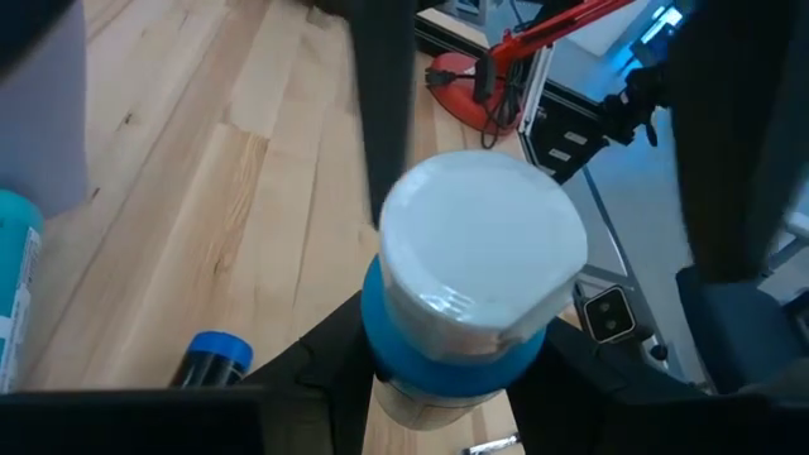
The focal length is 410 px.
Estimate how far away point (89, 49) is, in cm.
33.2
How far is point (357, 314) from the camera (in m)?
0.087
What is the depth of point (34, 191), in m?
0.221
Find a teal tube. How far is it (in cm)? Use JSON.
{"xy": [20, 216], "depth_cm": 19.7}
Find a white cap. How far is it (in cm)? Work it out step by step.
Pixel: (484, 247)
Edge pixels: (381, 256), (585, 256)
Size in the image = 585 - 381 = 204 px
Physical size ≈ 2.6 cm
Distance = focal length · physical size / size in the image = 410 · 2.6 / 204 = 5.2 cm
